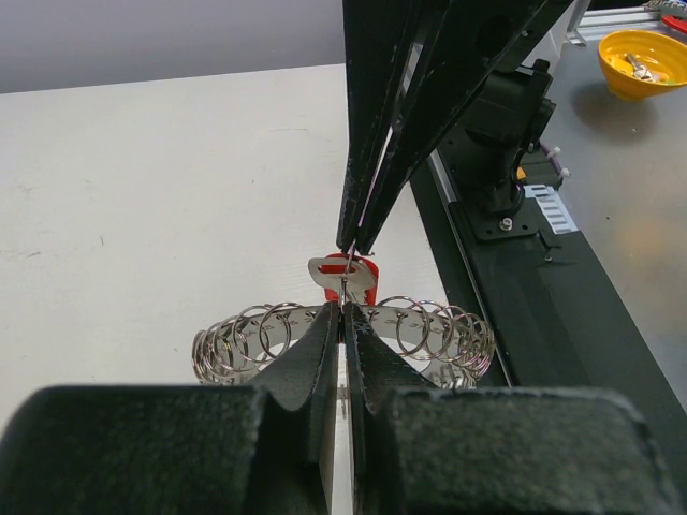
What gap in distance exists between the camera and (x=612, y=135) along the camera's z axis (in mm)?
539

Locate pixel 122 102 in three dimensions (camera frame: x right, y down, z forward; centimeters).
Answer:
(-30.9, -22.3, 57.6)

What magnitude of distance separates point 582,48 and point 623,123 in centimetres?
17.5

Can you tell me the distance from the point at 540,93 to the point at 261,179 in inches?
11.98

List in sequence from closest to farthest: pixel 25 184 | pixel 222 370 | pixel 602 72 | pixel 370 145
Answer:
pixel 370 145
pixel 222 370
pixel 25 184
pixel 602 72

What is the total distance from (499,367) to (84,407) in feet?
1.276

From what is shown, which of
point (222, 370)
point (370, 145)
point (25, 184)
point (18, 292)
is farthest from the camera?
point (25, 184)

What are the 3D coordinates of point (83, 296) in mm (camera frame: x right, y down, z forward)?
(-259, 32, 410)

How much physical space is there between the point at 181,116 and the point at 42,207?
20.3 centimetres

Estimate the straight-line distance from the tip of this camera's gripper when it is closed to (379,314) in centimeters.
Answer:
1.9

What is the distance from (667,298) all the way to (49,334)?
59.5 cm

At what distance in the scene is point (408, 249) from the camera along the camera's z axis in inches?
17.45

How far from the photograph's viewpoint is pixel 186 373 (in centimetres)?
36.9

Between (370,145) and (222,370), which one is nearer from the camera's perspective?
(370,145)

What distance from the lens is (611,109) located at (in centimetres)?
56.6

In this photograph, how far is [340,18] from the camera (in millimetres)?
643

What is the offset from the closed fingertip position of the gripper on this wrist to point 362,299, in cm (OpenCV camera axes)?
(0.8, -0.3, 1.4)

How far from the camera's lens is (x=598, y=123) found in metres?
0.551

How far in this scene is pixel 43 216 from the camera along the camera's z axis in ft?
1.527

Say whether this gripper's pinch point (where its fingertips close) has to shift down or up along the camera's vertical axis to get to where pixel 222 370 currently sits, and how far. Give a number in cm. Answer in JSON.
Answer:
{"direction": "down", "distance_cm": 2.8}

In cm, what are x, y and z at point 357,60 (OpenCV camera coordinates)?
(0.3, -5.2, 10.7)

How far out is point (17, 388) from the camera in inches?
14.21

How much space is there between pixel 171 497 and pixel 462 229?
0.450 metres

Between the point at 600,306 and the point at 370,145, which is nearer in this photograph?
the point at 370,145

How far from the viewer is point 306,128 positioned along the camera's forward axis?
0.547 m

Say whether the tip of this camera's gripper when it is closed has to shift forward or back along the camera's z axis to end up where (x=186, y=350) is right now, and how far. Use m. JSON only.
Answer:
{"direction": "forward", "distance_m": 0.231}

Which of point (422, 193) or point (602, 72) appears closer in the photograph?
point (422, 193)
